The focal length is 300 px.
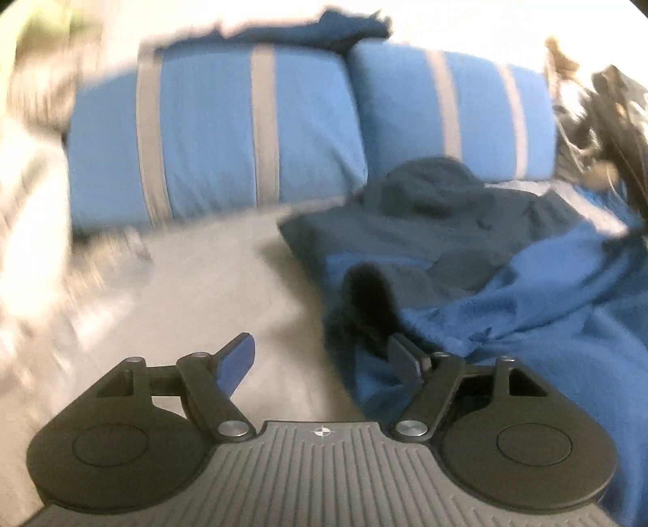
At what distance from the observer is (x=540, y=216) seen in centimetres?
42.7

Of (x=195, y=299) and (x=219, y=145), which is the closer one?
(x=195, y=299)

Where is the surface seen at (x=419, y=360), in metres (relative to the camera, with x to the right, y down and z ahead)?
(0.035, 0.032, 0.101)

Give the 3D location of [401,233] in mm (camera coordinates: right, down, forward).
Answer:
(94, -47, 354)

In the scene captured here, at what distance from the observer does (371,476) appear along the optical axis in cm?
4.7

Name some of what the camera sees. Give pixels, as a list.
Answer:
- cuff [369, 292]

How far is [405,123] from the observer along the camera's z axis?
518 millimetres

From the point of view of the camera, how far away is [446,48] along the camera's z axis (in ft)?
1.86

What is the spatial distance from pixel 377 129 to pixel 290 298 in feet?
1.26

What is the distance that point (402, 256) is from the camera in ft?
1.03

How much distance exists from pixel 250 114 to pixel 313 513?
1.748ft

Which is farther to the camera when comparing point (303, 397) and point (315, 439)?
point (303, 397)

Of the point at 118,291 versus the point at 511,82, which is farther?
the point at 511,82

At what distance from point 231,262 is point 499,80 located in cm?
70.7

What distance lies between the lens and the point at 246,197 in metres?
0.51

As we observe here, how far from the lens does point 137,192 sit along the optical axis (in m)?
0.43

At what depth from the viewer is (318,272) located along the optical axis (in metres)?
0.31

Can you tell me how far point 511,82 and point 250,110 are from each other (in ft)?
2.01
